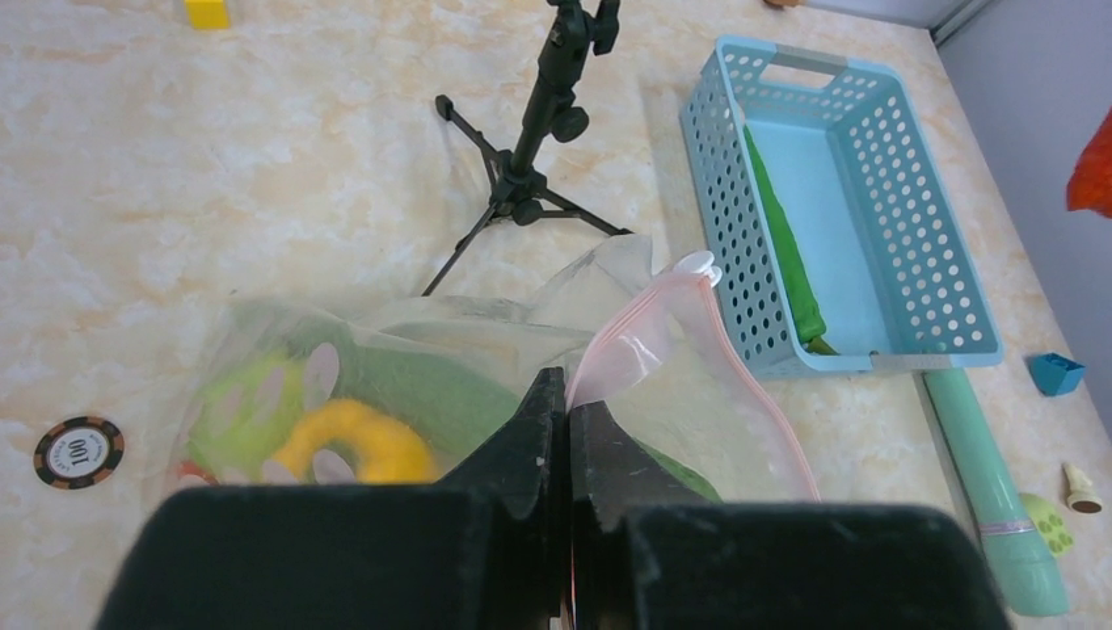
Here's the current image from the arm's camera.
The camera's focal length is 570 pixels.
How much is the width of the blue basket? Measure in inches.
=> Approximately 8.7 inches.
